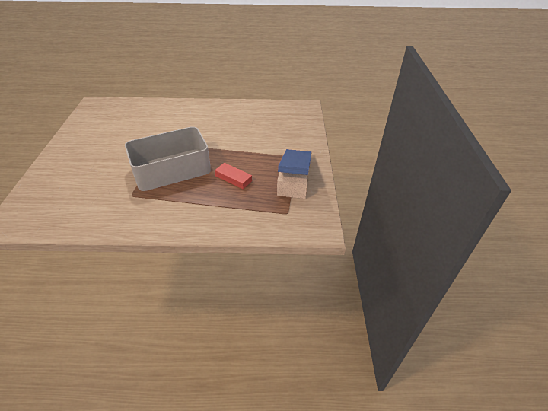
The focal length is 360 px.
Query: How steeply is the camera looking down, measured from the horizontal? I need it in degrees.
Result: 45
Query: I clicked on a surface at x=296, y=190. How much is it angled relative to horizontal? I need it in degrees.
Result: 90
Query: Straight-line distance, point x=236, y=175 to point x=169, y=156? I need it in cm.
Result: 21.7
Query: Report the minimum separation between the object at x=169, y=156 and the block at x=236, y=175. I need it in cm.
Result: 2.2
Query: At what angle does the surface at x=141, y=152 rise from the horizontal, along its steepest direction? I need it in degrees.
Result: 90
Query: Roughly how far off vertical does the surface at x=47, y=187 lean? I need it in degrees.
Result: 90
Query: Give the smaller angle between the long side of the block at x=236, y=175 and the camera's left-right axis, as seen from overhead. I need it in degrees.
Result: 34
